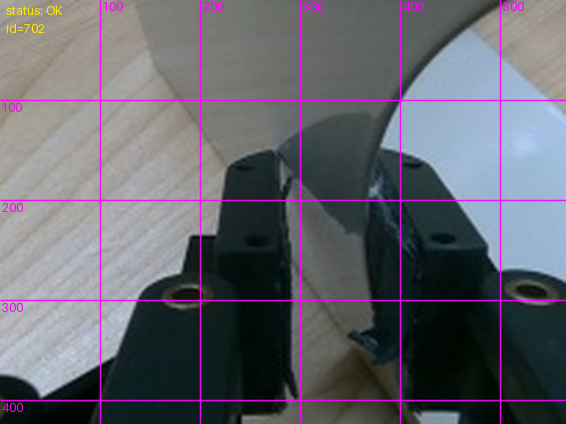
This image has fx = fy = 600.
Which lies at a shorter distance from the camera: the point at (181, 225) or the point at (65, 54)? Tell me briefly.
the point at (181, 225)
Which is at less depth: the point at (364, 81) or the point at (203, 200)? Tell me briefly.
Going with the point at (364, 81).
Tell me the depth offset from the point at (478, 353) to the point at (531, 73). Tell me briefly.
It's 92 mm deeper.
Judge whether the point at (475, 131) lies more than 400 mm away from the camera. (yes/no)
No
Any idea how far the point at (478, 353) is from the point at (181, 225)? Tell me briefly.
~87 mm
